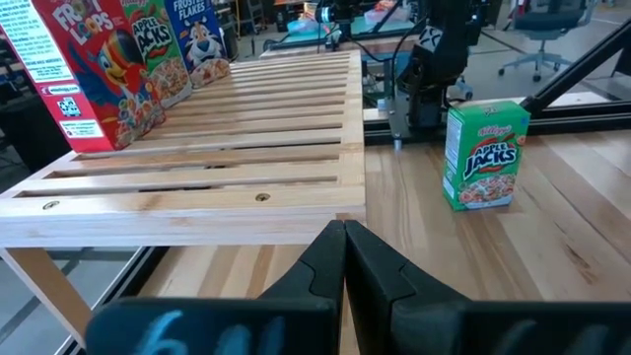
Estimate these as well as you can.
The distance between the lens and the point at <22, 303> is 153.5 centimeters.
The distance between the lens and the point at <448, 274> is 32.2 centimeters.
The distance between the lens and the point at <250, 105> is 31.9 centimeters.
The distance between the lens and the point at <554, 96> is 49.7 centimeters.
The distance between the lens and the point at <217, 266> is 37.2 centimeters.
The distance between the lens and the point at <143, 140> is 27.4 centimeters.
